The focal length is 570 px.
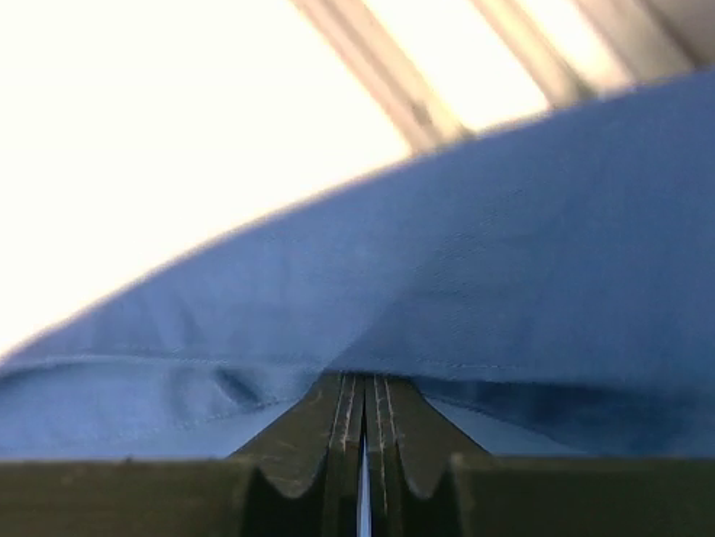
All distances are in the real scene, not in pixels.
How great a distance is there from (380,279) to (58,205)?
104mm

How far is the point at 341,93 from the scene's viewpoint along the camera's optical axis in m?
0.152

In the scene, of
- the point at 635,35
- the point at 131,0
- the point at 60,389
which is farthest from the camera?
the point at 60,389

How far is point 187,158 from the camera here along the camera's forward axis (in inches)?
6.36

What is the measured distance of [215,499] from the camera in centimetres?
3.2

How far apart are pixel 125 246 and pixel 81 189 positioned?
2.1 cm

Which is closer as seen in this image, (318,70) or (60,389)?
(318,70)

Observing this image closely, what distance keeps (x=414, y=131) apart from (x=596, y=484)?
5.02 inches

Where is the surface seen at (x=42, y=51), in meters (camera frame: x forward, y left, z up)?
(0.175, 0.095, 0.066)

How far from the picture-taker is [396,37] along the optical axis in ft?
0.486

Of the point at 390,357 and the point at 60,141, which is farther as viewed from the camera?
the point at 60,141

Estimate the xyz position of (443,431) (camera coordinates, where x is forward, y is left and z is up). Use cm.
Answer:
(9.0, -1.4, -2.6)

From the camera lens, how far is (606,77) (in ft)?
0.457

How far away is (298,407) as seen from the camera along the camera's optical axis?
0.332 ft

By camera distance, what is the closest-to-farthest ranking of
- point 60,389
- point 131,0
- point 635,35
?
point 635,35, point 131,0, point 60,389

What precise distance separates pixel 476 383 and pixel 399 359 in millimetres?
20

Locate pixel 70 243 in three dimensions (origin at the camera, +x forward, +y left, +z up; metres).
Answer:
(0.174, 0.087, 0.008)

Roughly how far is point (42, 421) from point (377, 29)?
0.536 feet

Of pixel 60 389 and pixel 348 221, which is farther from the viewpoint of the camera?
pixel 60 389

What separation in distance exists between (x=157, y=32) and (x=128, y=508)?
157 millimetres

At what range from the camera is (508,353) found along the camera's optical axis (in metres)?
0.136

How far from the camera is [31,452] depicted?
0.624 ft

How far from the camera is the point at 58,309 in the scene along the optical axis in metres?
0.179
